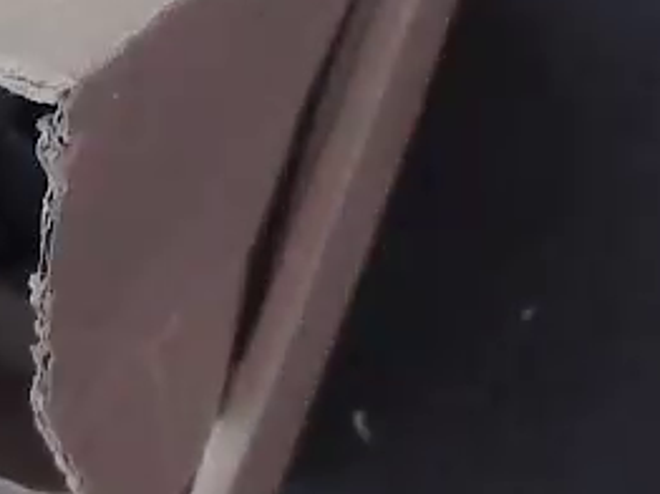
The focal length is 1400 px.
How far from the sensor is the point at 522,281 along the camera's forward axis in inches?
11.70

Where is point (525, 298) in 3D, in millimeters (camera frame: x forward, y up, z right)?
(297, -11, 42)

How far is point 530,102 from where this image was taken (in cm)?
29.6

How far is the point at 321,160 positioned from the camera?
0.703 ft

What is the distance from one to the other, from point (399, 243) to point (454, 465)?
0.164 feet

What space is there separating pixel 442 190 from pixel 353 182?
0.079 m

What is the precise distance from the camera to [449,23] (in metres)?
0.292

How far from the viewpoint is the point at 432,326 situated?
0.984 feet

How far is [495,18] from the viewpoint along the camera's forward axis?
297 millimetres

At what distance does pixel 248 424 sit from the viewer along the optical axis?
0.714 ft

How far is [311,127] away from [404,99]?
0.144 feet

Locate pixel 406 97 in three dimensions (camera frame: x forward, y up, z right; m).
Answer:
(0.258, 0.028, 0.014)

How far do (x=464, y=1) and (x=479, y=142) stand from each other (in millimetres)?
31

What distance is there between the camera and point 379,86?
0.214m

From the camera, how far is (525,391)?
297 mm

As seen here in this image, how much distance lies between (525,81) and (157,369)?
145mm

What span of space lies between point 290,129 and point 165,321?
0.042m

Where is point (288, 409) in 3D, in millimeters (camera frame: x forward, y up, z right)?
(253, -30, -7)
